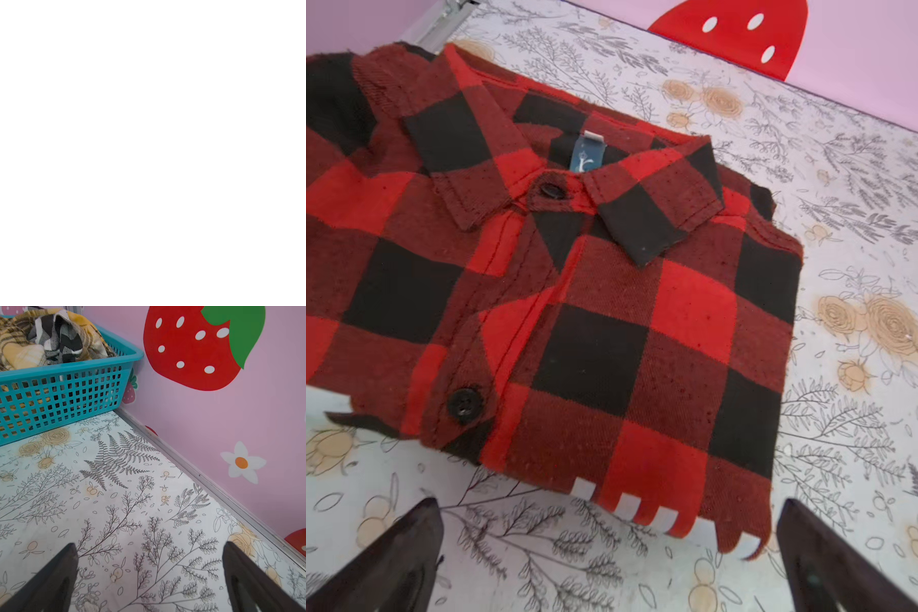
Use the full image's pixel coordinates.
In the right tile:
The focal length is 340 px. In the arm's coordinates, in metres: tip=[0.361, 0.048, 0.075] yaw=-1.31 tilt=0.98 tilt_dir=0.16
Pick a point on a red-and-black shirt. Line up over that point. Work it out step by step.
Red-and-black shirt: at (507, 291)
Where the gripper would land: (589, 518)
Gap right in the picture ~ -0.040 m
Gap up in the picture ~ 0.078 m
Picture right, in the arm's axes = (cos(yaw), sin(yaw)) = (cos(-1.31), sin(-1.31)) = (0.258, -0.966)
Picture up, in the arm's axes = (-sin(yaw), cos(yaw)) = (0.966, 0.258)
Move = gap right * picture right + gap up * picture up = -0.040 * (0.258, -0.966) + 0.078 * (0.966, 0.258) = (0.065, 0.059) m
Target = tip + move = (0.361, 0.048) + (0.065, 0.059) = (0.426, 0.107) m
Distance to move = sqrt(0.065**2 + 0.059**2) = 0.088 m
Already lined up (within 0.02 m)? 0.088 >= 0.02, so no
